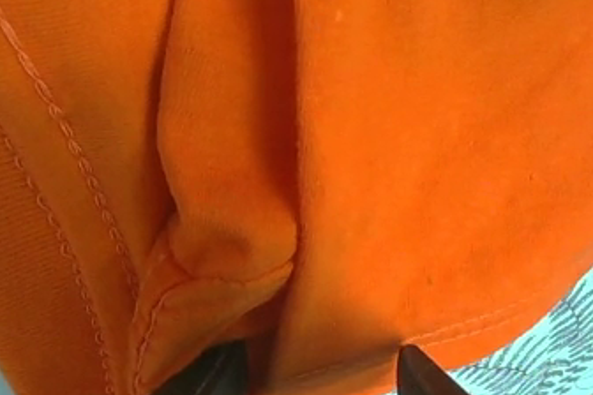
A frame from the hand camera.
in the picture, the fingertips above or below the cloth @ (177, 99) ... below
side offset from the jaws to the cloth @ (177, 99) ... 2.0 centimeters left
